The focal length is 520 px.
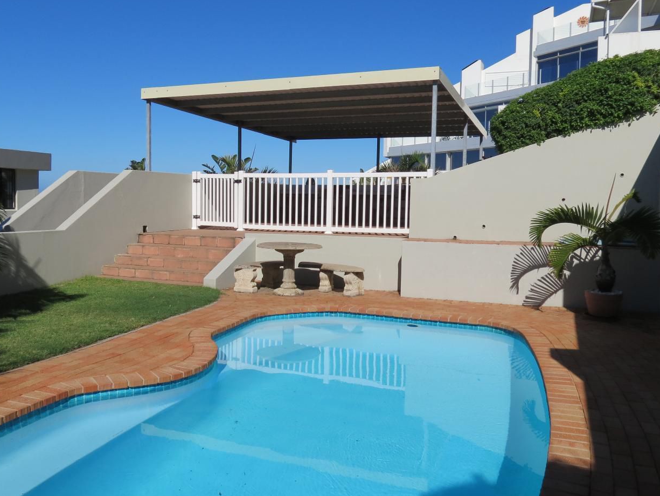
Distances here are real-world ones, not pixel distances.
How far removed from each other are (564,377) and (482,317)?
2741 millimetres

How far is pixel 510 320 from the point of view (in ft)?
25.5

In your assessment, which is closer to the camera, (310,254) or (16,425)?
(16,425)

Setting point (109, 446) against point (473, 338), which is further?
point (473, 338)

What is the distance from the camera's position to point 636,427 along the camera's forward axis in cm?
401

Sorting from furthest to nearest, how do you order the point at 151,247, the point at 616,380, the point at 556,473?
the point at 151,247 > the point at 616,380 > the point at 556,473

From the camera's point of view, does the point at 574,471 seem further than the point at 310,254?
No

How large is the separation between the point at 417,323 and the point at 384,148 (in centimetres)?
3939

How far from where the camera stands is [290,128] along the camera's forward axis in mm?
15661

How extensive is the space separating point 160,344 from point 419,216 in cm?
586

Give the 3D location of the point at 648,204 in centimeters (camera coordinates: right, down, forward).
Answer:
(528, -73, 895)

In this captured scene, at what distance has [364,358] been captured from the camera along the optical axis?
21.9ft

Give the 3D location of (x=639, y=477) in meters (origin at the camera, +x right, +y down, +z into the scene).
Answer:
(1.84, 1.36, 3.27)

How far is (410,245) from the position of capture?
9.43 m

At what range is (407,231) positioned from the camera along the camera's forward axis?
10815 millimetres

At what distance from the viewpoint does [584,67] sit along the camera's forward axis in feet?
32.1

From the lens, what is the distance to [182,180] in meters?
12.0

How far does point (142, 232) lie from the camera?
11.3 metres

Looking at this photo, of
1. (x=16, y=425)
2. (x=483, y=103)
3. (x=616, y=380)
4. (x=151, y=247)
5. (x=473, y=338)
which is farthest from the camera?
(x=483, y=103)

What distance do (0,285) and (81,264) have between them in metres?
1.78

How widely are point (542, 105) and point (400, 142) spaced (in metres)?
35.5

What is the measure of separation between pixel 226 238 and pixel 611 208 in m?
7.12

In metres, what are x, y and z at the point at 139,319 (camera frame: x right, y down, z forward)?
(-2.56, 0.96, 6.96)
